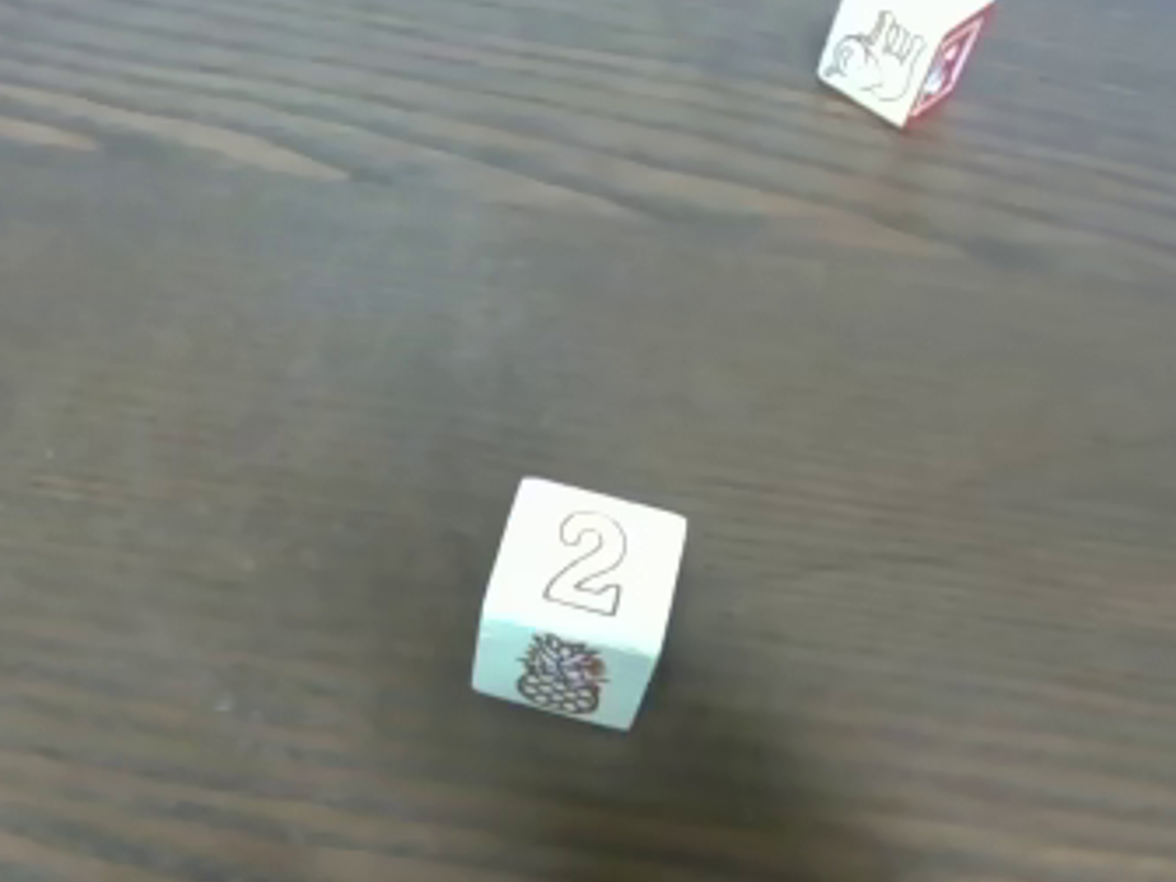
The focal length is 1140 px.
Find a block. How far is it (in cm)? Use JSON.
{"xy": [579, 596], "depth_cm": 18.6}
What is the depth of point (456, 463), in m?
0.238
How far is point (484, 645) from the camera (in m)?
0.195
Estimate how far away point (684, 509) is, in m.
0.239
